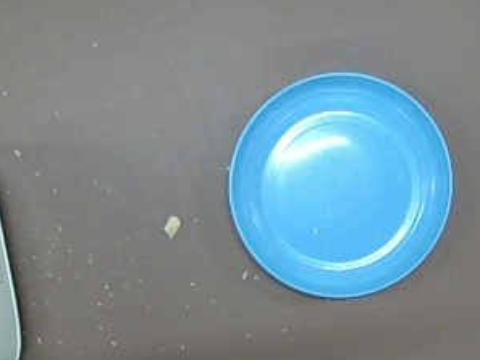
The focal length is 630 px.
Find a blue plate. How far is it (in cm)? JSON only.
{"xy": [343, 168], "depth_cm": 56.9}
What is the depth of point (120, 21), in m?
0.565
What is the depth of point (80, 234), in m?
0.582
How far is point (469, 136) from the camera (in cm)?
57.6
